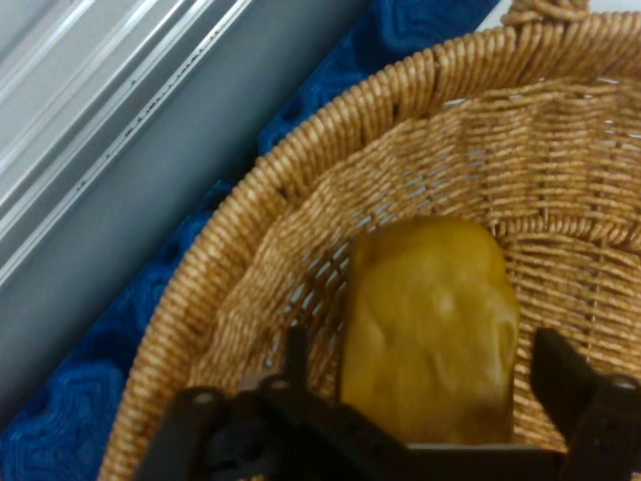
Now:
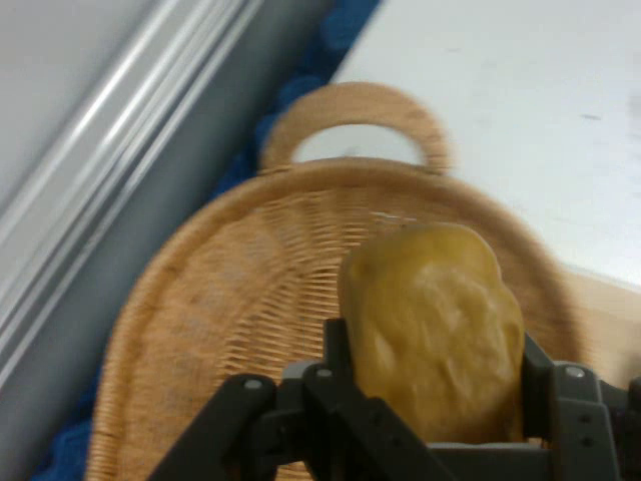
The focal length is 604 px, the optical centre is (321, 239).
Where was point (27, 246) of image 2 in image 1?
[41, 108]
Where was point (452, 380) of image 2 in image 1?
moved
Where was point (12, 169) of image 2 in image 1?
out of view
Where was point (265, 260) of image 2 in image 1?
[444, 202]
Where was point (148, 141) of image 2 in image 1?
out of view
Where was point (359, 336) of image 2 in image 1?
moved
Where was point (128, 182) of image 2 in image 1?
[202, 41]
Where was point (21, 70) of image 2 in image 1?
out of view
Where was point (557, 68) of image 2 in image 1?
out of view
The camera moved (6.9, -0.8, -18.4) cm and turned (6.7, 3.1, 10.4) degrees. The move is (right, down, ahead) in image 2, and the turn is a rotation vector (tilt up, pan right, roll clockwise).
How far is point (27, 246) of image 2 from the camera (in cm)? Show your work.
Match in image 1: (41, 108)
Lens distortion: small
With the camera's turn undone = (41, 108) rotated by (-6.7, -3.1, -10.4) degrees = (-9, 233)
Shift in x = -9 − 27 = -36 px
Pixels from centre = -9 − 321 = -330 px
Depth = (focal length × move right − pixels from centre × move ahead) / shift = (604 × 6.9 − (-330) × (-18.4)) / (-36) = (4167.6 − 6072) / (-36) = -1904.4 / (-36) = 52.9 cm
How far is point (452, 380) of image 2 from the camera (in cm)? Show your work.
Match in image 1: it moved, so can't triangulate
Depth ≈ 14.3 cm
